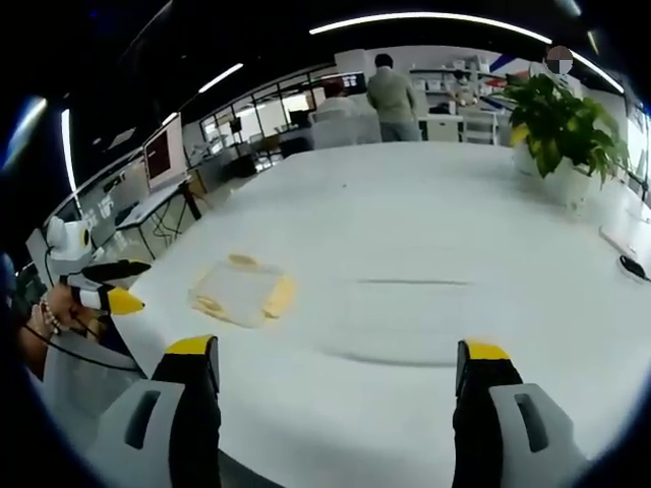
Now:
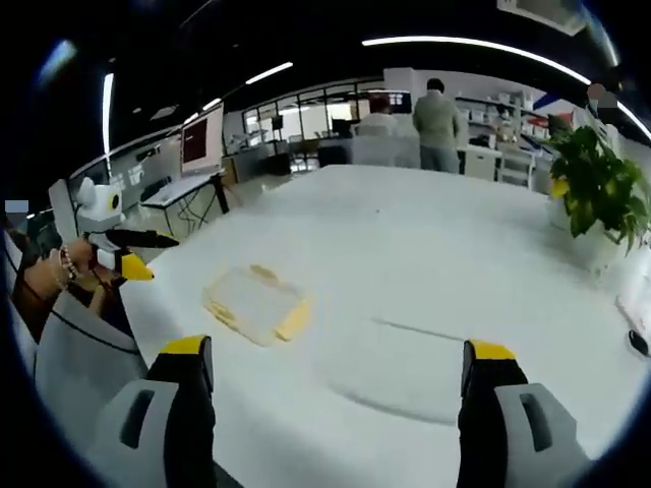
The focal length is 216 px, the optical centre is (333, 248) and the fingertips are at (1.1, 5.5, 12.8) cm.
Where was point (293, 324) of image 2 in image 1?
[280, 301]
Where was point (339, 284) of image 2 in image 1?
[317, 256]
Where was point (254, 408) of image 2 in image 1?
[252, 390]
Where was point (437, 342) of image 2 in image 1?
[426, 288]
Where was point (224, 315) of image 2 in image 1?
[212, 308]
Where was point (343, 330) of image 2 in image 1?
[328, 297]
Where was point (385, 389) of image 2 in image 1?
[379, 344]
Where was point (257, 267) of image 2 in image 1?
[236, 257]
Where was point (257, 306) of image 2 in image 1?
[242, 293]
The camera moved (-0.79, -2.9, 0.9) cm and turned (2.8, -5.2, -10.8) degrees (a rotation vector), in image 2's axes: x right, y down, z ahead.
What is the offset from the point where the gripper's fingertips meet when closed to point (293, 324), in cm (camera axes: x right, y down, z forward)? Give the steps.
Match in image 1: (280, 301)
Lens distortion: too large to triangulate
Depth ≈ 27.3 cm
Right of the camera ≈ -5.3 cm
Down from the camera ≈ 10.2 cm
From the fingertips = (right, down, depth) - fingertips = (-5.3, 10.2, 27.3) - (1.1, 5.5, 12.8) = (-6.4, 4.7, 14.5) cm
Between the fingers? no
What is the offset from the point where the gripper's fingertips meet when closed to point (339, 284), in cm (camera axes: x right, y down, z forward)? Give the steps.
Match in image 1: (317, 256)
Lens distortion: small
Corrected for the turn = (317, 256) rotated by (-2.8, 5.2, 10.8) degrees = (334, 265)
Shift in y = 265 - 284 = -19 px
Pixels from centre = 265 - 248 = 17 px
Depth = (focal length × move down - pixels from centre × move ahead) / shift = (216 × (-2.9) - 17 × 0.9) / (-19) = (-626.4 - 15.3) / (-19) = -641.7 / (-19) = 33.8 cm
Right of the camera = (x - centre x) × depth / focal length = (339 - 333) × 33.8 / 216 = 0.9 cm
Down from the camera = (y - centre y) × depth / focal length = (284 - 248) × 33.8 / 216 = 5.6 cm
From the fingertips = (right, down, depth) - fingertips = (0.9, 5.6, 33.8) - (1.1, 5.5, 12.8) = (-0.2, 0.1, 21.0) cm
Between the fingers? no
